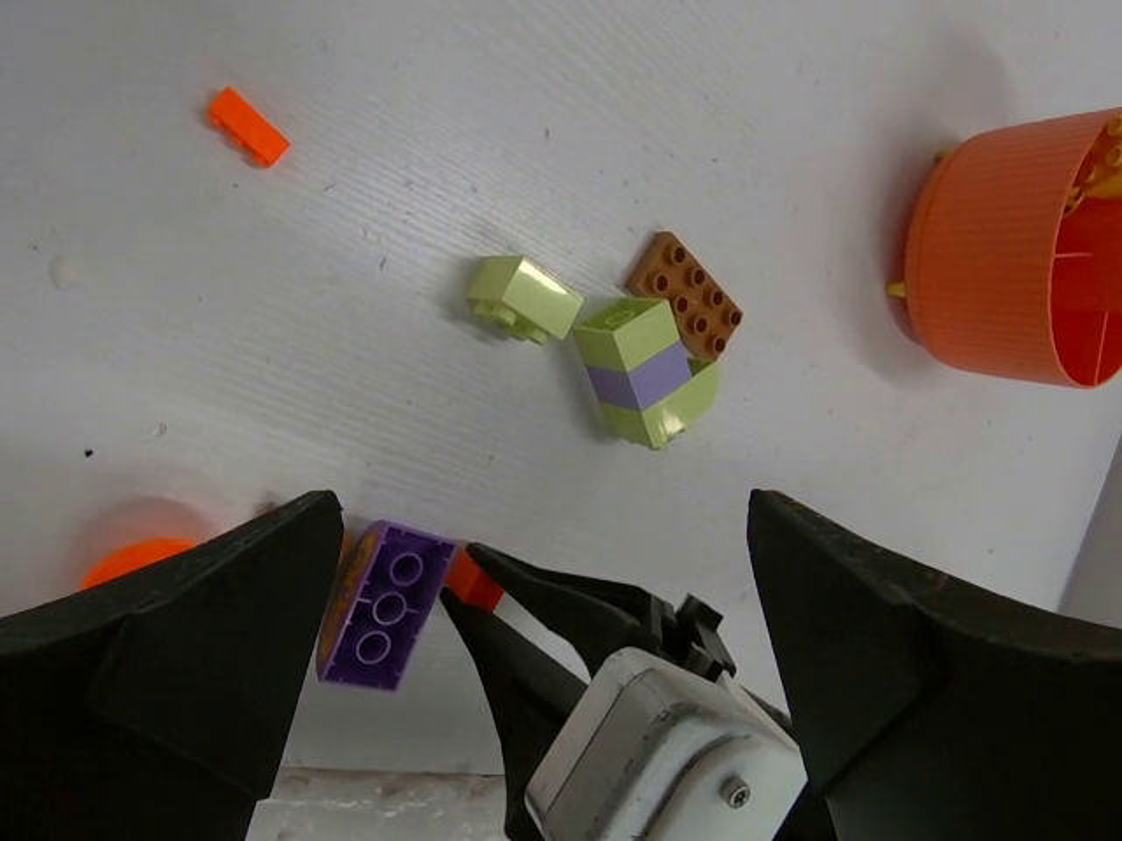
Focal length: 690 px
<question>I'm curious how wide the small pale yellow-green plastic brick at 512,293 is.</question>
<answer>Something like 2.5 cm.</answer>
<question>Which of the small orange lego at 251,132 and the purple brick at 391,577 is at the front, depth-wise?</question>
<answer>The small orange lego, by the look of it.</answer>
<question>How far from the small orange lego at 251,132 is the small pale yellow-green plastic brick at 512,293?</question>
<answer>My estimate is 9.9 cm.</answer>
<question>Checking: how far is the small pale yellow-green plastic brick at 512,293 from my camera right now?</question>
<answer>Approximately 25.0 cm.</answer>
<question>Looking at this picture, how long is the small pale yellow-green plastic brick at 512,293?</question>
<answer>It measures roughly 4.3 cm.</answer>
